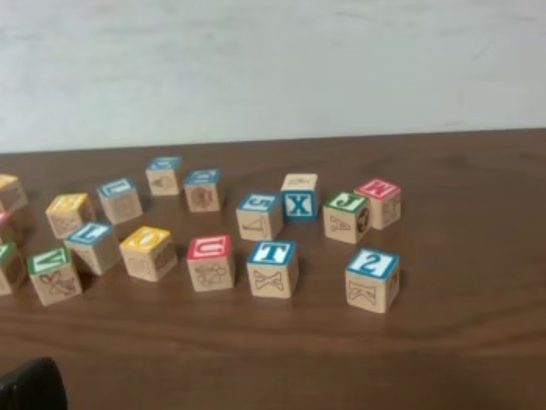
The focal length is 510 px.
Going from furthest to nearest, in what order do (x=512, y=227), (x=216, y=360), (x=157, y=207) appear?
(x=157, y=207)
(x=512, y=227)
(x=216, y=360)

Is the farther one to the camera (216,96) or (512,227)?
(216,96)

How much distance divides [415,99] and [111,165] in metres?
0.368

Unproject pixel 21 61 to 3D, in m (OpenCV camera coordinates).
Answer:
(-0.298, -0.170, 0.629)

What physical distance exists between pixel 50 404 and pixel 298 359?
0.245 metres

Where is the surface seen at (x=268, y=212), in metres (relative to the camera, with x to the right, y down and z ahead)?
(-0.003, 0.006, 0.423)

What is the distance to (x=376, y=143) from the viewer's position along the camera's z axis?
593 millimetres

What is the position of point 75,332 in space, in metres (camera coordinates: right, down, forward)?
(-0.139, 0.091, 0.370)

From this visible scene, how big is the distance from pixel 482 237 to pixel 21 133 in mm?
577

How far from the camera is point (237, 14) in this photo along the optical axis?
0.568m

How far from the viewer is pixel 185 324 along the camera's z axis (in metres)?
0.361

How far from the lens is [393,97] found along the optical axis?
591 millimetres

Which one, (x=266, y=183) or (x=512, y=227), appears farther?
(x=266, y=183)

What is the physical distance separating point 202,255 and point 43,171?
345 mm

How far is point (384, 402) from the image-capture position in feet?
0.927

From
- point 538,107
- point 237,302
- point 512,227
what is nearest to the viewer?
point 237,302

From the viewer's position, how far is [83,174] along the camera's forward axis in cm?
60.7

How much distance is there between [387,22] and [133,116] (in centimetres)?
32.4

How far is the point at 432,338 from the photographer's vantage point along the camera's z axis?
0.318 meters

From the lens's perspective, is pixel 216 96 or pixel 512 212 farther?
pixel 216 96

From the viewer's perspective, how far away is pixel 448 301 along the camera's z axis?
0.347 m

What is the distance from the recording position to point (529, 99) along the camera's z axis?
1.872 ft

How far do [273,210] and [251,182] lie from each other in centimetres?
11.6
